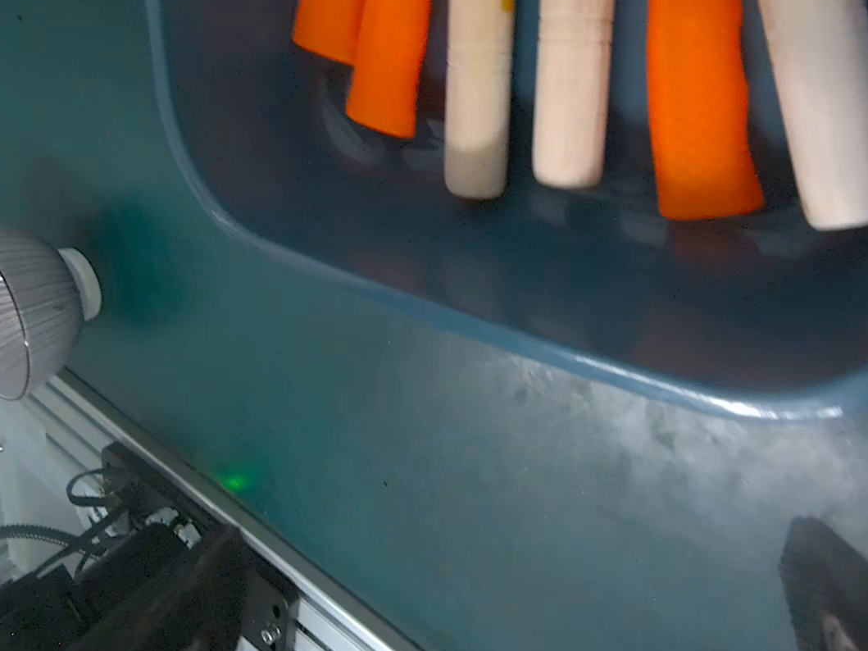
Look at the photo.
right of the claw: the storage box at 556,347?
yes
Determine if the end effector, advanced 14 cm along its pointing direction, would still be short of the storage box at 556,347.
no
